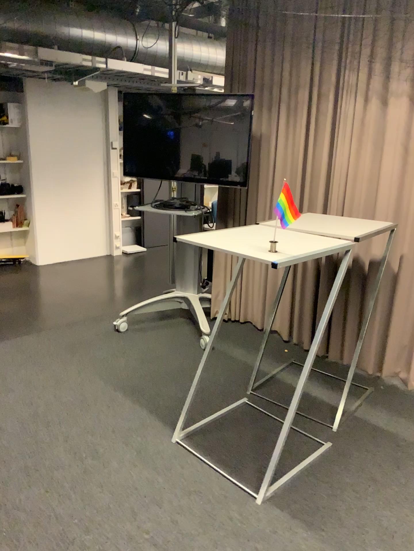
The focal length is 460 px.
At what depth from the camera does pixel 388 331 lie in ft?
10.0

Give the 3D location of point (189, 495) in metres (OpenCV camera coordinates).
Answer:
(-0.07, 1.01, 2.04)

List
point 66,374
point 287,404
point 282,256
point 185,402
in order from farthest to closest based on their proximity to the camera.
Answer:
point 66,374 > point 287,404 > point 185,402 > point 282,256

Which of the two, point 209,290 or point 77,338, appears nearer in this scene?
point 77,338

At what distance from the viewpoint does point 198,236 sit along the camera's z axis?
209 centimetres

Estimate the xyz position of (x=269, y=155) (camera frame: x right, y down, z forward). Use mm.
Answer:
(498, -900, 3596)

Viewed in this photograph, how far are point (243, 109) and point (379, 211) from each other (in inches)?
47.3

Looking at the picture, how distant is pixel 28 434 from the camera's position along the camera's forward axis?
2406 mm

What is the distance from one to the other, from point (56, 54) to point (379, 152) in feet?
9.00

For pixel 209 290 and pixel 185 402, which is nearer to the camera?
pixel 185 402

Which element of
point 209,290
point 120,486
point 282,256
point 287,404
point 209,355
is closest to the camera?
point 282,256

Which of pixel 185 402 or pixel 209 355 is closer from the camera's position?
pixel 185 402

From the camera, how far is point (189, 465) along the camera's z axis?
2236 millimetres

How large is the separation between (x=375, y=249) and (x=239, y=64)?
1.80 m

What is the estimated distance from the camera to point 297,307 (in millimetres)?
3373

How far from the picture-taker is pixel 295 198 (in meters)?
3.42

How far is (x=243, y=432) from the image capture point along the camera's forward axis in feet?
8.20

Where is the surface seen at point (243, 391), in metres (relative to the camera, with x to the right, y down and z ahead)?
(0.24, 0.77, 2.88)

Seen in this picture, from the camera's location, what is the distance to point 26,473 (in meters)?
2.12

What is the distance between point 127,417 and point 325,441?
1096mm

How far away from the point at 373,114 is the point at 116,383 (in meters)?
2.36

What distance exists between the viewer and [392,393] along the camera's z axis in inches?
116

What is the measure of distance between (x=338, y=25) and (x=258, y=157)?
111 centimetres
